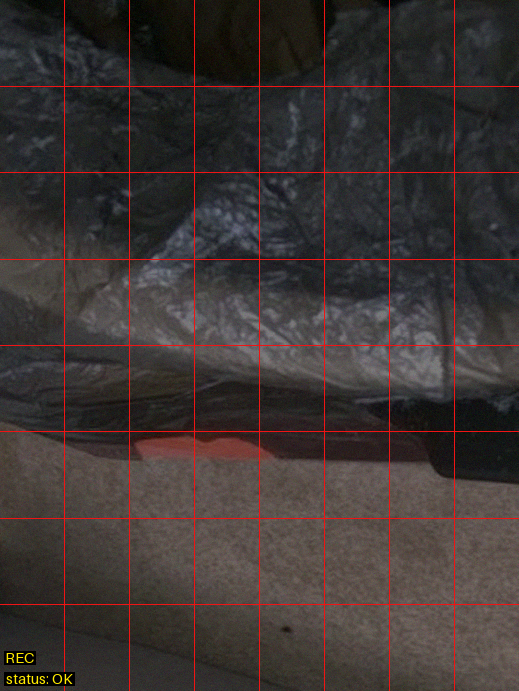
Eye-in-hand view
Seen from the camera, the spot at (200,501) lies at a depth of 76 cm.
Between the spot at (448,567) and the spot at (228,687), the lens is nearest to the spot at (448,567).
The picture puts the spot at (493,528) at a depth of 57 cm.
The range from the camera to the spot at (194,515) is 77 cm.
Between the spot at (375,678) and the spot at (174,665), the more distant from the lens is the spot at (174,665).
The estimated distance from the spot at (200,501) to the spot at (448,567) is 24 cm.
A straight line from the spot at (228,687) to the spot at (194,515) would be 19 cm long.
